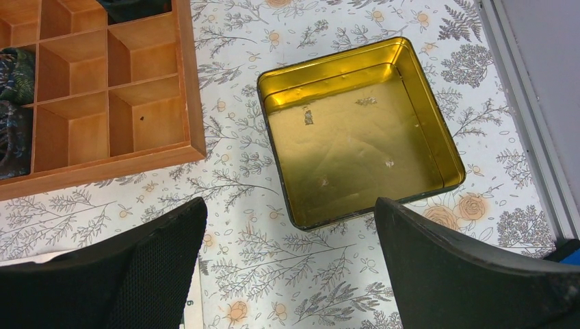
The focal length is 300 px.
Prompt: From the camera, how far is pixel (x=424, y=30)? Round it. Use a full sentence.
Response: In this image, the depth of pixel (x=424, y=30) is roughly 37 centimeters.

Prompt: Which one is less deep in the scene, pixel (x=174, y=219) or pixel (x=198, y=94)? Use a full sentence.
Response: Comparing pixel (x=174, y=219) with pixel (x=198, y=94), the nearer to the camera is pixel (x=174, y=219).

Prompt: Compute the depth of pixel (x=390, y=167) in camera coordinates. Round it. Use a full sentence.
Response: Looking through the camera, pixel (x=390, y=167) is about 33 centimeters away.

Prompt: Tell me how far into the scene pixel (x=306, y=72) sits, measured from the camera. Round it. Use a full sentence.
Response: The z-distance from the camera to pixel (x=306, y=72) is 33 centimeters.

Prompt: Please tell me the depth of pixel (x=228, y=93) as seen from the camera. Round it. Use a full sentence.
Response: Relative to the camera, pixel (x=228, y=93) sits at a depth of 37 centimeters.

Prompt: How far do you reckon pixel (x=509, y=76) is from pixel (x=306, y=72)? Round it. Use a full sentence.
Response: A string stretched from pixel (x=509, y=76) to pixel (x=306, y=72) would measure 26 centimeters.

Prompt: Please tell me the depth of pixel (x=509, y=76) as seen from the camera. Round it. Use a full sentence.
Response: The distance from the camera to pixel (x=509, y=76) comes out to 37 centimeters.

